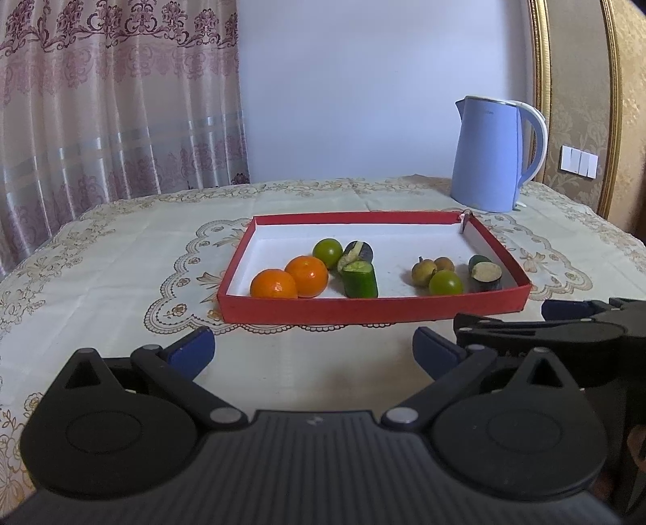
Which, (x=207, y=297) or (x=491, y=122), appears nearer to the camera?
(x=207, y=297)

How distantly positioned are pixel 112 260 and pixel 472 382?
482 millimetres

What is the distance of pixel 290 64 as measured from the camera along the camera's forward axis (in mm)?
1096

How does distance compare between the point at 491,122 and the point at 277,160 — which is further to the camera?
the point at 277,160

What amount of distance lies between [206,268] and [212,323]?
110mm

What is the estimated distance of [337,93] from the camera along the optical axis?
1.103 metres

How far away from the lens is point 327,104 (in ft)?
3.749

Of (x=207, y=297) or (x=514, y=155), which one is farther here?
(x=514, y=155)

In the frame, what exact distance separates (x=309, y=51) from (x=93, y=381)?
4.321ft

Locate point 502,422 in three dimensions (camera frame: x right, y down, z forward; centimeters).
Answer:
(4.2, 3.7, 5.0)

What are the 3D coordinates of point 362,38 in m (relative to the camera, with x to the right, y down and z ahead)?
(0.188, -0.854, 0.952)

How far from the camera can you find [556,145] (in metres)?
0.759

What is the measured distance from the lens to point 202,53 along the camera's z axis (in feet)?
3.265

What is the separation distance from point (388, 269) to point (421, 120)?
947 mm

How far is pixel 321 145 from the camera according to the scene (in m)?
1.236

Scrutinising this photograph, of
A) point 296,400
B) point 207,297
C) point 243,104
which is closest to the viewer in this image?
point 296,400

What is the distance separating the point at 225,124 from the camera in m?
1.247

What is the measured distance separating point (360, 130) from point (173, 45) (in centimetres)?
83.3

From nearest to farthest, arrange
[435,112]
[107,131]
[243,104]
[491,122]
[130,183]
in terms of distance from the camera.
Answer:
[491,122] → [107,131] → [130,183] → [435,112] → [243,104]

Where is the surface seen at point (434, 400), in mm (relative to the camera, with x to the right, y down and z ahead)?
(30, 36, 64)

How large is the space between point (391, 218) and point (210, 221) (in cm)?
30.7

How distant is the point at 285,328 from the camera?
0.892ft

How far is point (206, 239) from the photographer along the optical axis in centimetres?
44.6
